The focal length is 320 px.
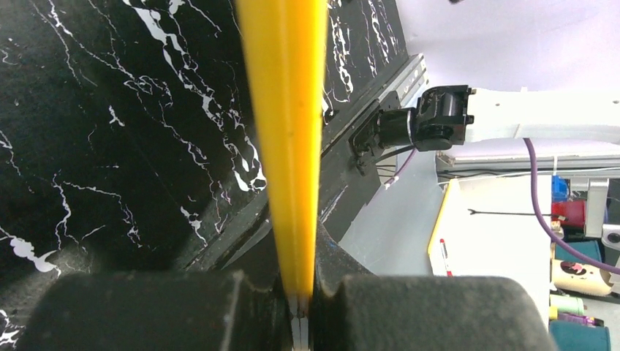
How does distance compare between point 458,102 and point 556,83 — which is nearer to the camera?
point 458,102

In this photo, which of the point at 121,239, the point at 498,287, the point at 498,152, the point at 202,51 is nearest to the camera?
the point at 498,287

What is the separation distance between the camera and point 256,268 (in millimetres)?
80

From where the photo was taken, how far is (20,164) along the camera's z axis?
0.620 feet

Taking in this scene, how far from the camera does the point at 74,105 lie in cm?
21.0

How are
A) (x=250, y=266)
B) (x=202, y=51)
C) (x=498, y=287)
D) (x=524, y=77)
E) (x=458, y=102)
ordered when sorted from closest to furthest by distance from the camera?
(x=498, y=287) → (x=250, y=266) → (x=202, y=51) → (x=458, y=102) → (x=524, y=77)

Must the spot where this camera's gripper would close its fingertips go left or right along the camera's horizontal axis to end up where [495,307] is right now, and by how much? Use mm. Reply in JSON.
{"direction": "right", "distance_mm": 21}

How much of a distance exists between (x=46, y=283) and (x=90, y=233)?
1.47 inches

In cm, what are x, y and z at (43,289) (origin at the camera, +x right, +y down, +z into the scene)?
(-16.5, 7.0, 19.7)

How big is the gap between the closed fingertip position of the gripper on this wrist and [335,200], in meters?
0.305

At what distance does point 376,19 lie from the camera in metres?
0.561

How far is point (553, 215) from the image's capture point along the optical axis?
112.95 inches

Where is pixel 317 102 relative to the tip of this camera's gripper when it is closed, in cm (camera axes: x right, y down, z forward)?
(0.4, -2.8, -10.6)

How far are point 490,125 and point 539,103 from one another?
6.2cm

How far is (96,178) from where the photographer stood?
0.220 m

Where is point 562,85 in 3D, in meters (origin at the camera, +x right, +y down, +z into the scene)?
(0.512, -0.184, 0.618)

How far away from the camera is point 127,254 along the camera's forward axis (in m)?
0.236

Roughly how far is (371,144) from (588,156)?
496 mm

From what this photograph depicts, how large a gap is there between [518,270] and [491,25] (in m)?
2.540

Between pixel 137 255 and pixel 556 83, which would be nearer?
pixel 137 255

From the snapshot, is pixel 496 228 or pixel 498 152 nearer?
pixel 498 152

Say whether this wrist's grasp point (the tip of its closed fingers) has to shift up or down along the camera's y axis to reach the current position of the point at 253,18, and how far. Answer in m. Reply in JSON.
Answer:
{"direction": "up", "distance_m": 0.035}

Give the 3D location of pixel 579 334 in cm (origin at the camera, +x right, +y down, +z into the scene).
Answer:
(171.2, 97.0, 194.5)

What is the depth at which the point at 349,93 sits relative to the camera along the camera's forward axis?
0.486 m

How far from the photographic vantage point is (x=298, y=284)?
74 millimetres

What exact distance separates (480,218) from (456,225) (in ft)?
8.309

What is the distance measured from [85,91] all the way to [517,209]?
3493 mm
